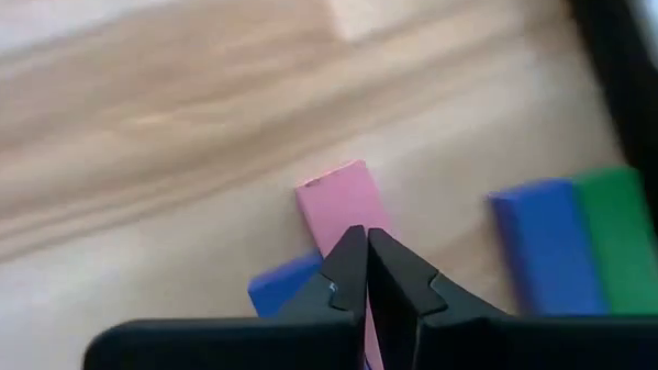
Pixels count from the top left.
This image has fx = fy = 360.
Is the blue block at (538, 245) more distant from the camera than 3.6 in?
Answer:
yes
Is the green block at (619, 238) more distant from the camera than 2 in?
Answer:
yes
Is the pink block at (342, 206) more distant from the camera than 7 in?
Answer:
no
